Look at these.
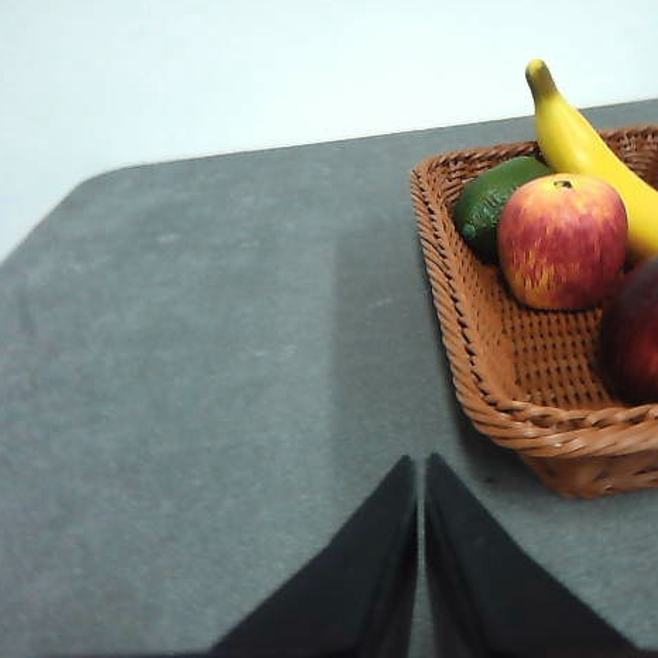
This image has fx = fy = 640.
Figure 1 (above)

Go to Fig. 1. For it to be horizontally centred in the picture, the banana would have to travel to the left.
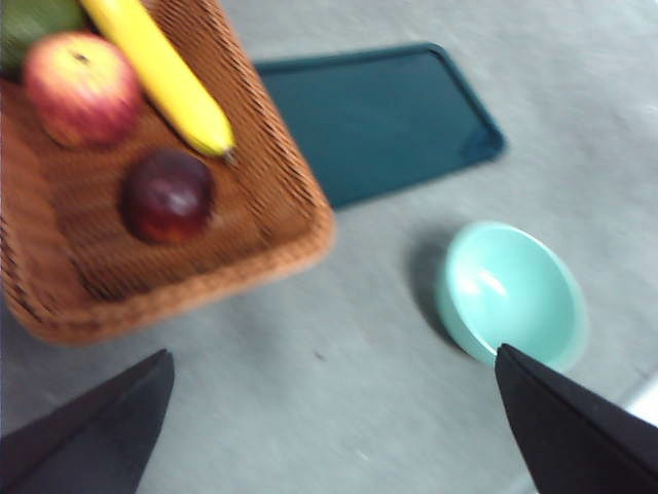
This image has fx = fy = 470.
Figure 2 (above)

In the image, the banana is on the left.
